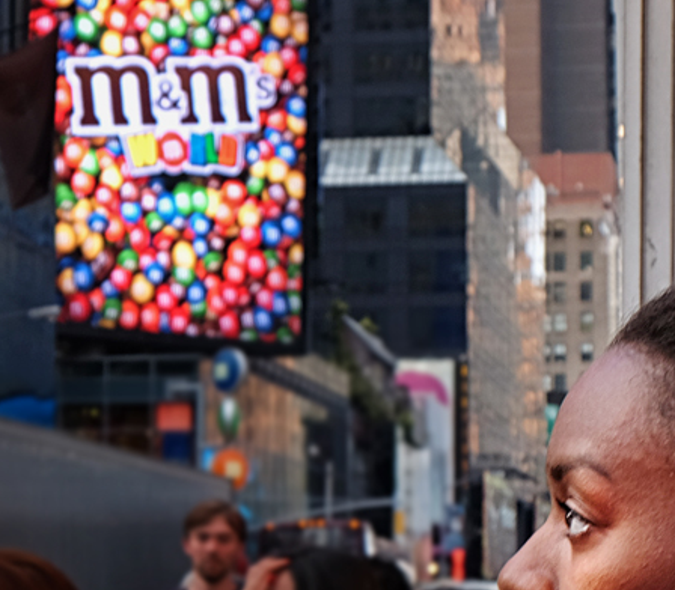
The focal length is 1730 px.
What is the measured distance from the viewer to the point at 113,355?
30.1 m

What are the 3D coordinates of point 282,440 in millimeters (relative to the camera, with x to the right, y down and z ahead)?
(-1420, 3754, 44566)

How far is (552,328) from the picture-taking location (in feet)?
11.3

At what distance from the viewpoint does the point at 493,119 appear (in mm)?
5892

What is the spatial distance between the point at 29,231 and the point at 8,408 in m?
3.15

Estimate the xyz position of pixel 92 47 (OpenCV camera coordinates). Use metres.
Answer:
(-2.81, -2.83, 20.16)

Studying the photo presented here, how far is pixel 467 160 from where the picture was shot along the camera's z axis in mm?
12164

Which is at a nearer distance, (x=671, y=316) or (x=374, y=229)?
(x=671, y=316)

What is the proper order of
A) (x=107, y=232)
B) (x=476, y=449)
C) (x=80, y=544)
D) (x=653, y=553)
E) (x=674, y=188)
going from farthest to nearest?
(x=107, y=232) > (x=80, y=544) > (x=476, y=449) > (x=674, y=188) > (x=653, y=553)

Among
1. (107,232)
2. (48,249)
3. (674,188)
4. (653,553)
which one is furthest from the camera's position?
(48,249)

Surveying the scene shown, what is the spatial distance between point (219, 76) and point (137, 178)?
1.61 meters

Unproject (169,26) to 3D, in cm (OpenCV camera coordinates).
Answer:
(-193, -308, 2024)

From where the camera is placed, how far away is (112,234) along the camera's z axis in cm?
1990

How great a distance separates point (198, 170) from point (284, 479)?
85.2ft

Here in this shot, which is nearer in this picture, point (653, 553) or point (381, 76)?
point (653, 553)

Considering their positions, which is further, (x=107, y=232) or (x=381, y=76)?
(x=381, y=76)

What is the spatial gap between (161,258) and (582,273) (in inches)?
670

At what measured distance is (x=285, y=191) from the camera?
20849 mm

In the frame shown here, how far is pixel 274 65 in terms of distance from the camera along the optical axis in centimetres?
2121

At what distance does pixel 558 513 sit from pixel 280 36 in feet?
67.1

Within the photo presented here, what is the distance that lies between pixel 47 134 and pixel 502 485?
15854 millimetres

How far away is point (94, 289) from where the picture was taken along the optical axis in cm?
1966

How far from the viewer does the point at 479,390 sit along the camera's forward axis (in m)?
6.13
